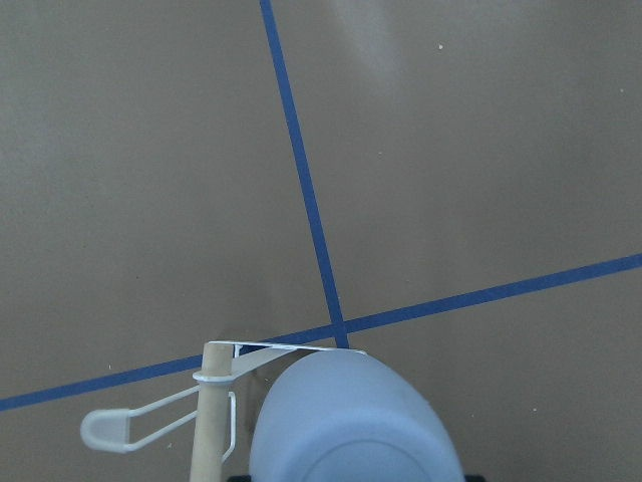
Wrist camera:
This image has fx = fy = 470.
<question>Is the camera more than 640 mm away from the spot at column 373, row 95? True or false?</question>
<answer>false</answer>
<question>Taking depth into account, what's the distance between the spot at column 119, row 383 and the spot at column 408, row 156? (in mm) No need to be exact.</question>
<answer>around 308 mm</answer>
<question>Find the distance between the spot at column 119, row 383 and the camera. (in mm) No need to be exact.</question>
<answer>around 393 mm</answer>
<question>Please determine how far apart the spot at column 389, row 349 and the spot at column 22, row 62 are. (in mm) No need to be exact.</question>
<answer>around 439 mm</answer>
